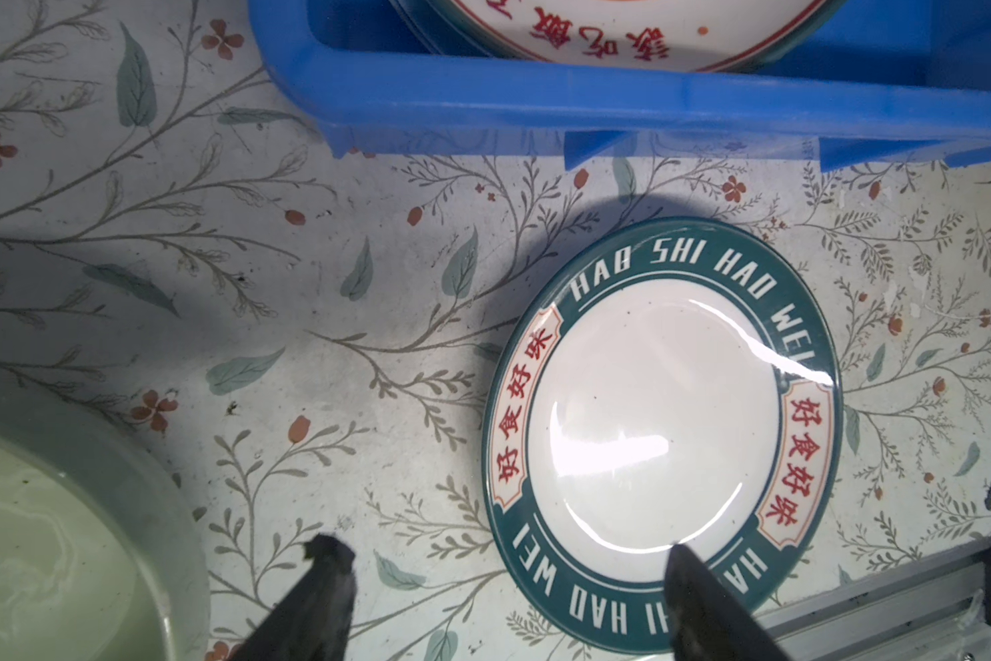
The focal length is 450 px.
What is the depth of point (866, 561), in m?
0.29
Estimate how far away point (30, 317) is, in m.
0.17
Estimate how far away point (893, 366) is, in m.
0.28
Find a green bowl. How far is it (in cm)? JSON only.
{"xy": [2, 573], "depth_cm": 17.0}
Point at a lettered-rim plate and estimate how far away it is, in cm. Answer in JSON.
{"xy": [661, 427], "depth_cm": 23.6}
